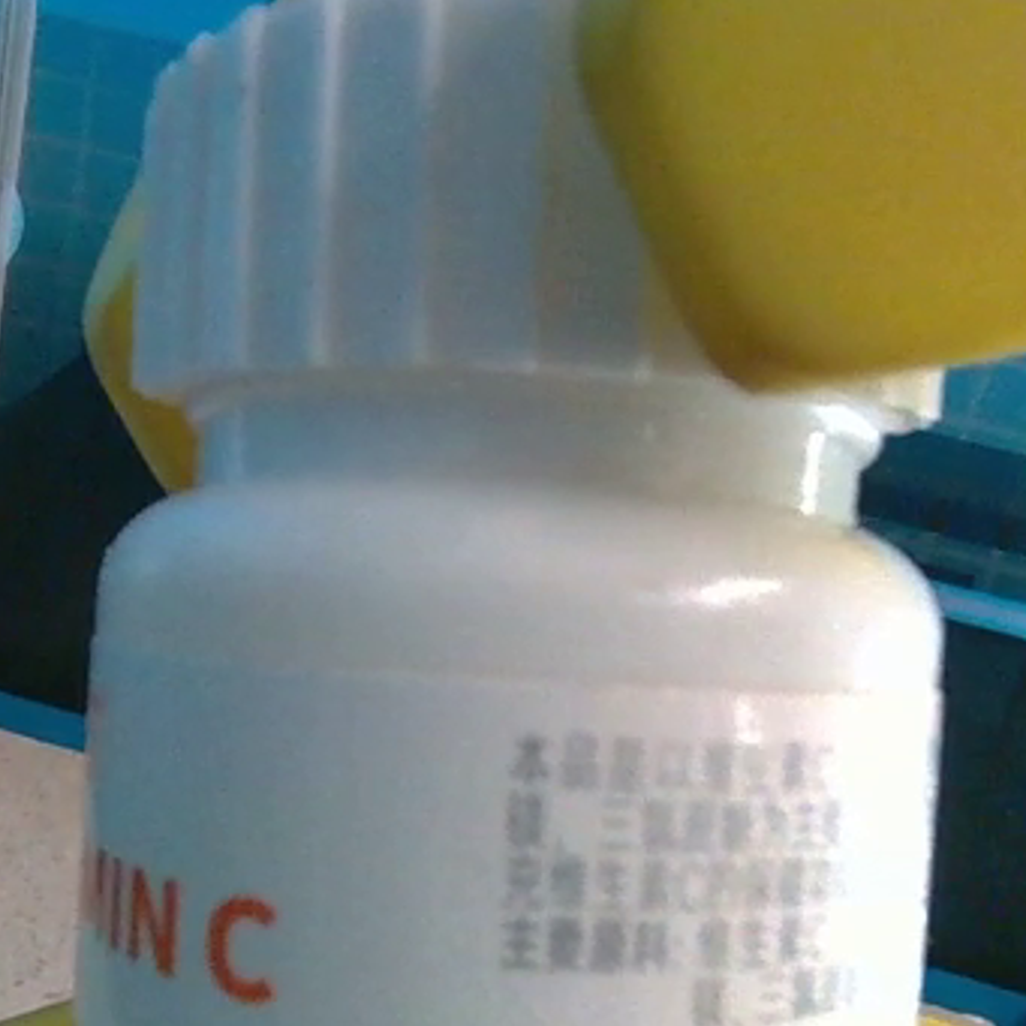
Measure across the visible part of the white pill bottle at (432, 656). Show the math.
True size ≈ 4.1 cm
Edge pixels: (94, 640), (939, 682)
Size in the image = √((939 − 94)² + (682 − 640)²) = 846 px
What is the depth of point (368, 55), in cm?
4.7
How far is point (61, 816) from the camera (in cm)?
62.7
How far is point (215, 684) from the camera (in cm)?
5.0
